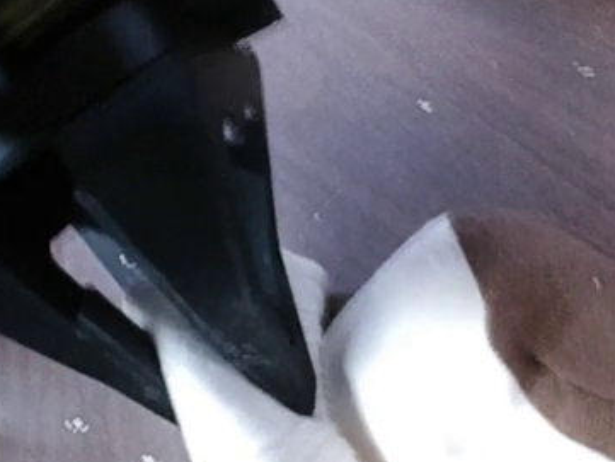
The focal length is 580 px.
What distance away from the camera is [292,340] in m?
0.11

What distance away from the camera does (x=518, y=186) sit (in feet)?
0.42

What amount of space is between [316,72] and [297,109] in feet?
0.06

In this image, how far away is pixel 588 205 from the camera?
0.371ft

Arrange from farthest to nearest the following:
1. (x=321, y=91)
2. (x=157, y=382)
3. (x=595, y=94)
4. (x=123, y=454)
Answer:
(x=321, y=91) → (x=123, y=454) → (x=595, y=94) → (x=157, y=382)

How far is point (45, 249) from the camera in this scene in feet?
0.31

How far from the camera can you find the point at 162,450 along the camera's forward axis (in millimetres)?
156

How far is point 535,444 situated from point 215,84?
0.08 meters

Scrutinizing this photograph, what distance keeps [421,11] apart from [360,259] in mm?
97

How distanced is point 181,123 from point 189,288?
0.090 feet

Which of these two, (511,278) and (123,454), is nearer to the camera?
(511,278)

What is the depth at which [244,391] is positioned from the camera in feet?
0.34

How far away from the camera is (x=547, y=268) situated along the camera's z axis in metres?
0.11

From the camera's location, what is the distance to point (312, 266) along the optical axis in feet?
0.50

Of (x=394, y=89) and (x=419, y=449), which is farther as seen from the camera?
(x=394, y=89)

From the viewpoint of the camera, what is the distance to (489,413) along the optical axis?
0.10 meters

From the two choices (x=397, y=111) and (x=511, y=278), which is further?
(x=397, y=111)

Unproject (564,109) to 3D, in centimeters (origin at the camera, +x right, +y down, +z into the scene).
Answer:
(6.2, -3.0, 13.0)

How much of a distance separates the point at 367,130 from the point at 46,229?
104 millimetres

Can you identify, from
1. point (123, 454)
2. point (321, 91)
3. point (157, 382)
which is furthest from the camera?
point (321, 91)

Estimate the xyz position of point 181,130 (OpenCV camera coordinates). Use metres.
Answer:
(-0.016, -0.013, 0.072)

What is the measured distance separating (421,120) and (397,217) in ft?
0.10

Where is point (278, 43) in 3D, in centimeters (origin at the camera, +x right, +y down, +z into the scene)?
(-1.2, -8.1, 24.2)
